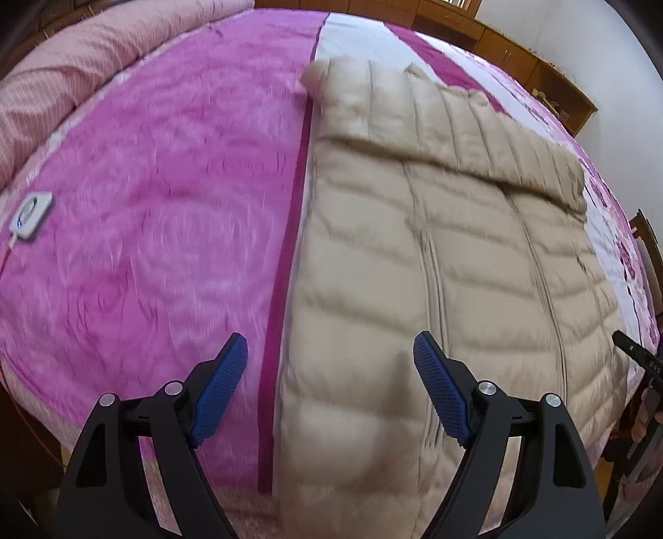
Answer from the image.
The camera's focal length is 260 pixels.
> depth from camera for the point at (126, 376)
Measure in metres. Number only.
0.108
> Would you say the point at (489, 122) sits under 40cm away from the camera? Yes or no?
Yes
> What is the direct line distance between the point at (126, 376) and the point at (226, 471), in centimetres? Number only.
8.1
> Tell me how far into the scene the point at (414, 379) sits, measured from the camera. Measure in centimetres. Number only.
12.3
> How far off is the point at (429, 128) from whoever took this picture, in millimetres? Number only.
211
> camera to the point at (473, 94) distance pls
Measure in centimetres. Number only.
32.5
